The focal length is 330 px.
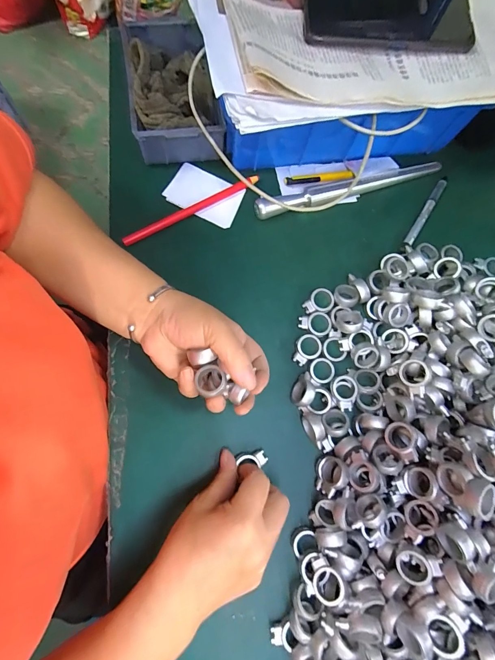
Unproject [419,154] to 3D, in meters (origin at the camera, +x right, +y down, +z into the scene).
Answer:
(0.213, -0.218, 0.403)

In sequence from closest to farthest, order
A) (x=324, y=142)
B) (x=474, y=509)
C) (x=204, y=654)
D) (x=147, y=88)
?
1. (x=474, y=509)
2. (x=204, y=654)
3. (x=147, y=88)
4. (x=324, y=142)

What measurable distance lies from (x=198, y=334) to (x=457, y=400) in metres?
0.26

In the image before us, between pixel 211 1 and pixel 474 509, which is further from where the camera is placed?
pixel 211 1

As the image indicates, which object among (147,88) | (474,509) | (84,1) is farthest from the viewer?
(84,1)

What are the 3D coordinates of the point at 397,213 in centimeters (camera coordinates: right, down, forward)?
(17.7, -13.9, 38.6)

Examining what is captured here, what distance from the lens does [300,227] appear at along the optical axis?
0.38 m

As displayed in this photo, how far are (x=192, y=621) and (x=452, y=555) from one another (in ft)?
0.66

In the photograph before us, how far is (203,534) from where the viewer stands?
0.785 feet

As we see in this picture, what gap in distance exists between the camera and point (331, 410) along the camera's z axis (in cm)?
33.1

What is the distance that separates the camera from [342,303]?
349mm

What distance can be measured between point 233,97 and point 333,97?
3.54 inches

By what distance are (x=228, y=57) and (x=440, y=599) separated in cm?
48.1

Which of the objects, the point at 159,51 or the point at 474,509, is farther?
the point at 159,51

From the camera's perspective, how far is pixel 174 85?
13.26 inches

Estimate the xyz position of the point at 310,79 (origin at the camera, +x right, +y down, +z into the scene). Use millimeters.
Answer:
(55, -221, 281)

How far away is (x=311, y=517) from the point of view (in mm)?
312

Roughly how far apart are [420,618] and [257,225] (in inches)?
14.95

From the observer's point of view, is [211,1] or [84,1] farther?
[84,1]

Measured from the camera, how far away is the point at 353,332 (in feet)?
1.09

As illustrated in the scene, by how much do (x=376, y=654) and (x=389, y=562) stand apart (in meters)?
0.06

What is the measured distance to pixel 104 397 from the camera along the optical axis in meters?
0.31

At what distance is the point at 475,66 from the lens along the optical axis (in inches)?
11.99
